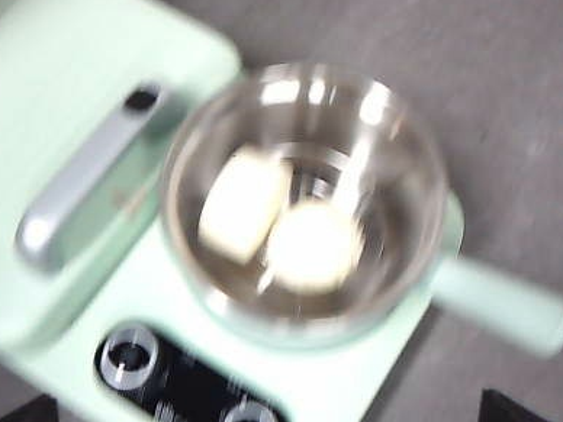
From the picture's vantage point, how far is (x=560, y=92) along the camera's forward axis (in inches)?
21.42

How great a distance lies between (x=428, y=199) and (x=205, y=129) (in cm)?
12.7

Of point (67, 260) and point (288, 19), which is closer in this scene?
point (67, 260)

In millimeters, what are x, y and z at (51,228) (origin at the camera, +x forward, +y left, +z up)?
(360, 127, -10)

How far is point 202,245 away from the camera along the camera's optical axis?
1.191ft

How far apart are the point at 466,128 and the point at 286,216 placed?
0.223m

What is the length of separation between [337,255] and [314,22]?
27.8 centimetres

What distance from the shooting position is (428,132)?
1.180 feet

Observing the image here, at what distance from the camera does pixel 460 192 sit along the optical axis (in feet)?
1.668

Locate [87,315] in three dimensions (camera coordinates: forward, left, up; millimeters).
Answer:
(406, 122, -66)

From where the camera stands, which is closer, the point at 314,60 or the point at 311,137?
the point at 311,137

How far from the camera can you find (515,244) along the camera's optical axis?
0.493 m

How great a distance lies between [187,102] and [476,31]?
277 mm

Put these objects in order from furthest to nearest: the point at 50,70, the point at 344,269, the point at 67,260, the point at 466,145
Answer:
the point at 466,145, the point at 50,70, the point at 67,260, the point at 344,269

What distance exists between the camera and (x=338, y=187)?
386 millimetres

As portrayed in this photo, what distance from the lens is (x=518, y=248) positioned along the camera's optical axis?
0.492 metres

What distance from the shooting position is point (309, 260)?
1.179 feet

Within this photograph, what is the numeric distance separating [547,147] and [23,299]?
0.401 meters

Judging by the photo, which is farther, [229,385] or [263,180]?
[229,385]

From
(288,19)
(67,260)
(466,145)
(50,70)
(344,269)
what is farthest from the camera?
(288,19)

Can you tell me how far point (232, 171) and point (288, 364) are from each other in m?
0.125

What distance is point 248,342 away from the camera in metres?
0.396

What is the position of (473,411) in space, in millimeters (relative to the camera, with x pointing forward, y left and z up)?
(446, -132, -138)
